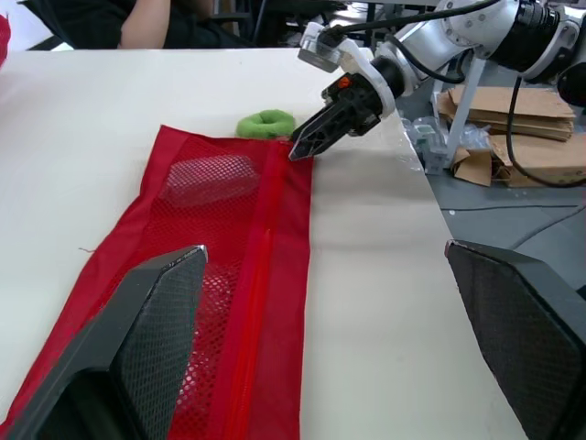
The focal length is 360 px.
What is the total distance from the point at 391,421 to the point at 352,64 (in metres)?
0.290

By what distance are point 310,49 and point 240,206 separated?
15.7 centimetres

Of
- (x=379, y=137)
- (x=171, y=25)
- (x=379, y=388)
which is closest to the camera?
(x=379, y=388)

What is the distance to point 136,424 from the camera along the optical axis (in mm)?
60

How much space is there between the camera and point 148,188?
0.335 m

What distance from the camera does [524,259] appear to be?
0.074 meters

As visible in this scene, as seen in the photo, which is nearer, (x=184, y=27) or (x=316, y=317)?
(x=316, y=317)

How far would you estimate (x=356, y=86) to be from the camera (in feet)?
1.094

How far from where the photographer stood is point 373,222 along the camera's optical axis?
328 mm

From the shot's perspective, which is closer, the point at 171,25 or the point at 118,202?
the point at 118,202

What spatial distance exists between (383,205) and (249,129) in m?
0.177

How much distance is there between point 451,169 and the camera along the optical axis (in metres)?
1.459

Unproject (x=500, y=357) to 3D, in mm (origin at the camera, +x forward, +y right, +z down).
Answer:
(76, 44, 29)

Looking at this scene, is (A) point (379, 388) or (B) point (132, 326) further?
(A) point (379, 388)

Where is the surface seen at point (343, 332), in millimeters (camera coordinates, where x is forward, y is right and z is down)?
(250, 35, 76)

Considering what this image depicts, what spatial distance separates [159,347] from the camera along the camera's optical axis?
0.069 m

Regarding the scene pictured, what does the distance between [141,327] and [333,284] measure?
0.225 meters

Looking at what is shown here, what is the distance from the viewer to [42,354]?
220 millimetres

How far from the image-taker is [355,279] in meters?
0.282

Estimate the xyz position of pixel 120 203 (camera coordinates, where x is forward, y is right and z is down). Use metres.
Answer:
(0.335, -0.163, -0.018)

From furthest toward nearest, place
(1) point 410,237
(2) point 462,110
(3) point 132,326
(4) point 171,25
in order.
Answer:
(2) point 462,110 > (4) point 171,25 > (1) point 410,237 > (3) point 132,326

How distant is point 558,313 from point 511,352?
1.6 cm
